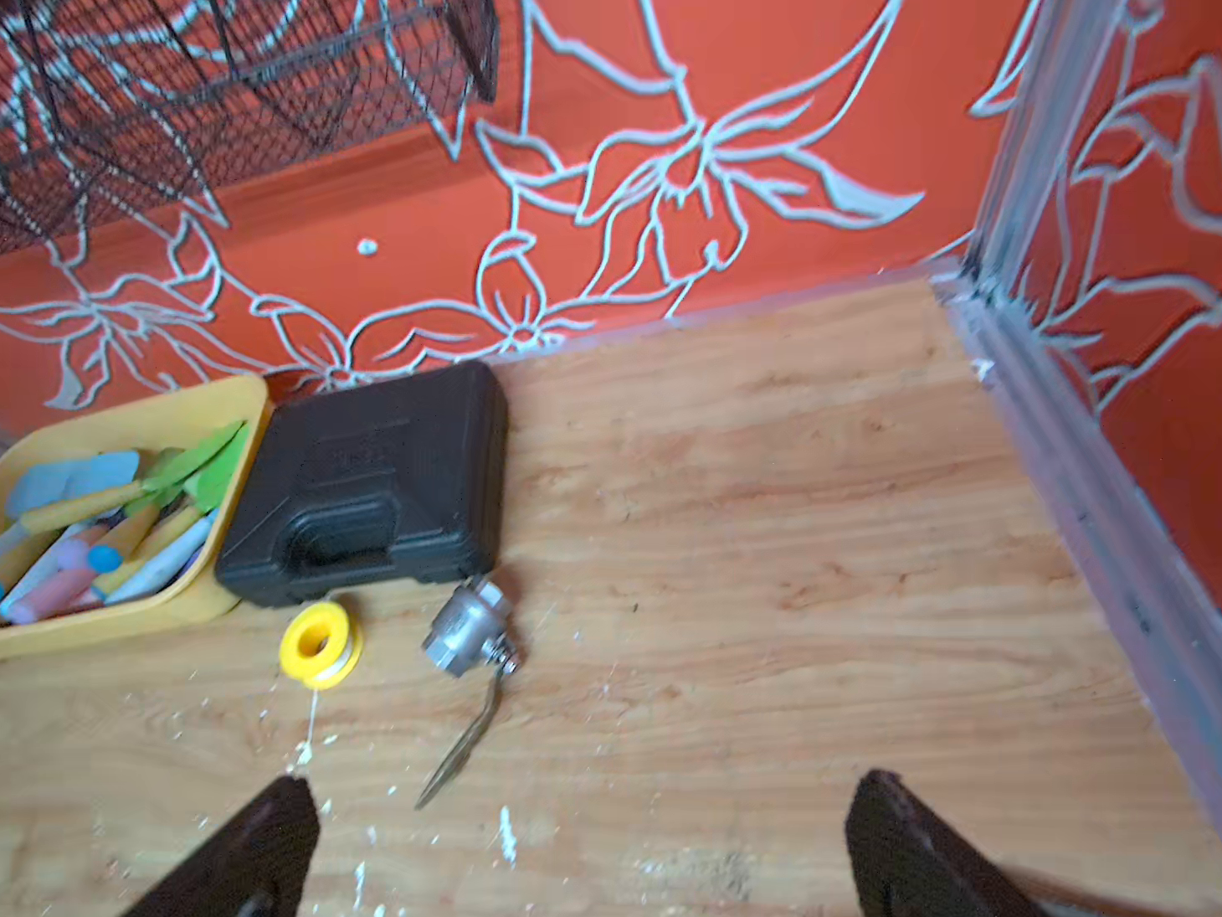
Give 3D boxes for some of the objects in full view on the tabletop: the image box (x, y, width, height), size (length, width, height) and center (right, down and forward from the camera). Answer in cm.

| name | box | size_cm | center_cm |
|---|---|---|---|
| black plastic tool case | [216, 363, 291, 243] | [22.7, 17.9, 6.6] | [-20.2, 3.1, 49.3] |
| yellow tape roll | [280, 602, 83, 88] | [5.8, 5.4, 2.6] | [-23.1, 14.3, 43.9] |

